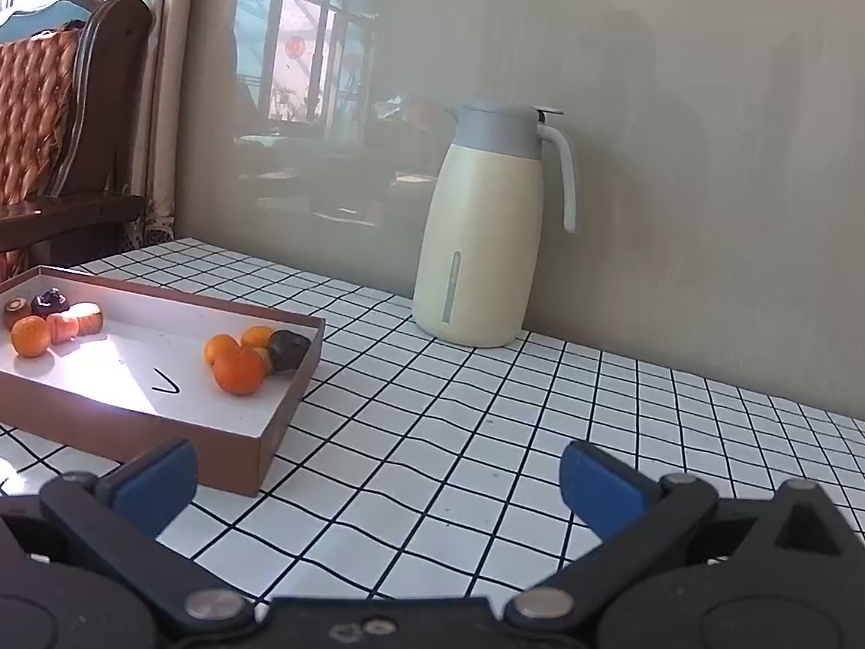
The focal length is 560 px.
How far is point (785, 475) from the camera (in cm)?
41.9
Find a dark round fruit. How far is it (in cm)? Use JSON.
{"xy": [50, 301], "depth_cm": 50.2}
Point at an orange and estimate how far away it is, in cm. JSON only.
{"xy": [238, 369], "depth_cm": 44.4}
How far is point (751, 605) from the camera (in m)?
0.049
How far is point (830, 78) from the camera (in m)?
0.480
